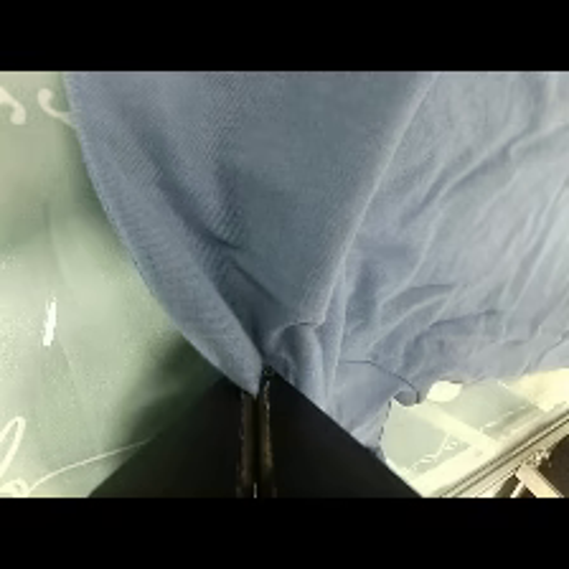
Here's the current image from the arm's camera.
Operator: does the surface at x=44, y=229 sit closer to the lens than the surface at x=562, y=425 does
A: Yes
B: No
Robot: A
Operator: If I'm looking through this camera, how far away is the surface at x=54, y=265?
A: 8.4 cm
B: 28.3 cm
C: 15.4 cm
D: 52.1 cm
Robot: C
Operator: If I'm looking through this camera, how far away is the surface at x=16, y=331?
A: 22.7 cm
B: 15.7 cm
Robot: B
